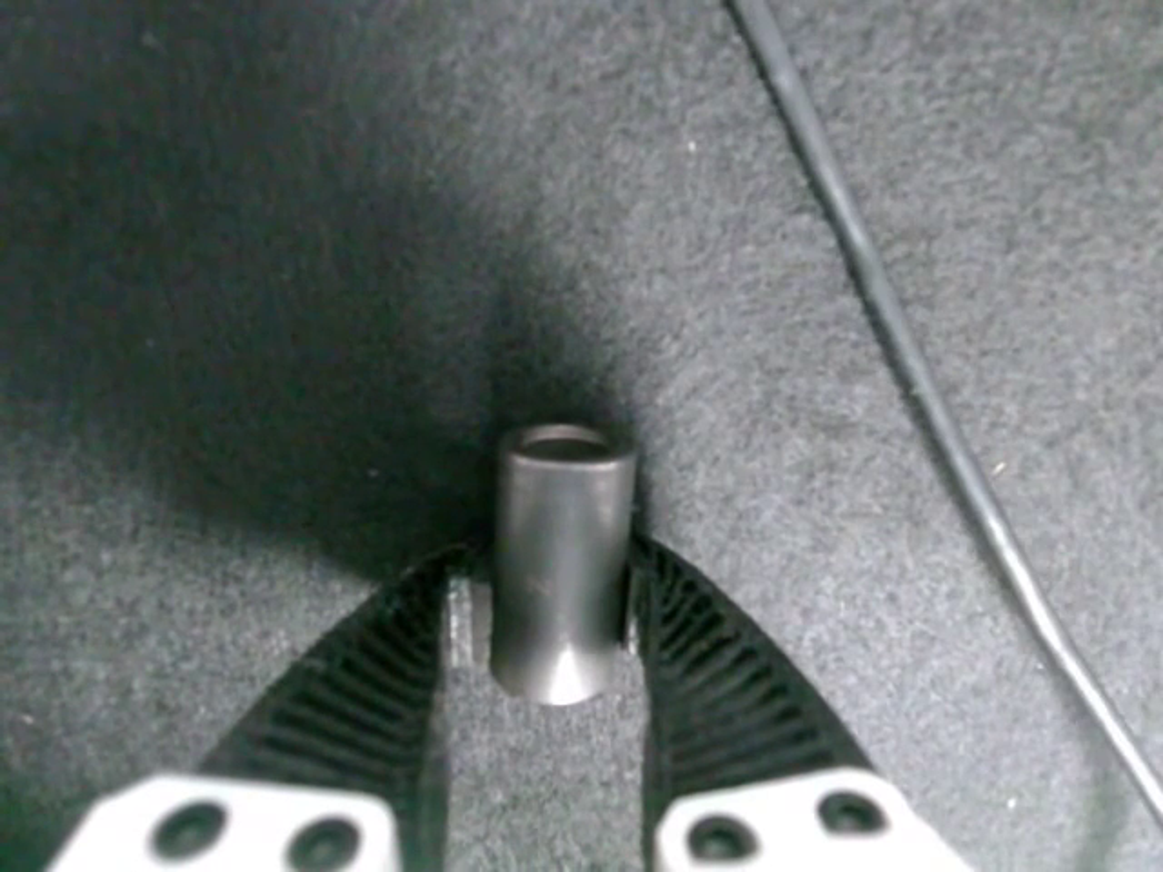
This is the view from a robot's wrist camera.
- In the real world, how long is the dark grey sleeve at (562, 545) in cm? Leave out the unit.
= 3.8
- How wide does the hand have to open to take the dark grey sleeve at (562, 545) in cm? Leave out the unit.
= 1.8
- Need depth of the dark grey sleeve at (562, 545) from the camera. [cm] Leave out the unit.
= 10.8
